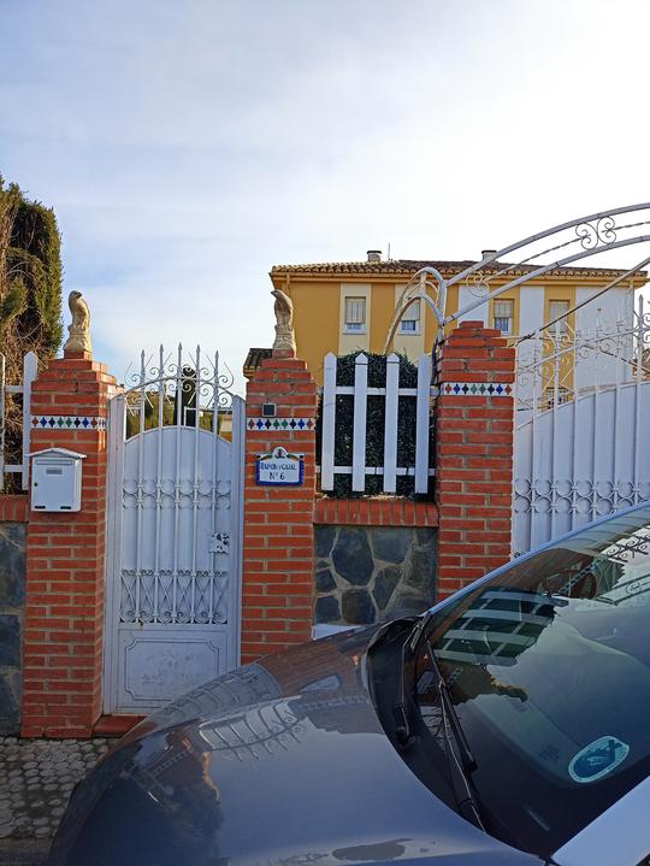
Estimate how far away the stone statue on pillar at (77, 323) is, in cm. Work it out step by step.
Edges: (80, 292), (75, 354)
Physical size ≈ 38.1 cm
Size in the image = √((80 − 75)² + (354 − 292)²) = 62 px
Focal length ≈ 680 px
Distance from the camera = focal length × physical size ÷ size in the image = 680 × 38.1 ÷ 62 = 417.9 cm
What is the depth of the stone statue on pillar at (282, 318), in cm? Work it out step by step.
Edges: (282, 290), (284, 355)
Physical size ≈ 39.1 cm
Size in the image = √((284 − 282)² + (355 − 290)²) = 65 px
Distance from the camera = focal length × physical size ÷ size in the image = 680 × 39.1 ÷ 65 = 409.0 cm
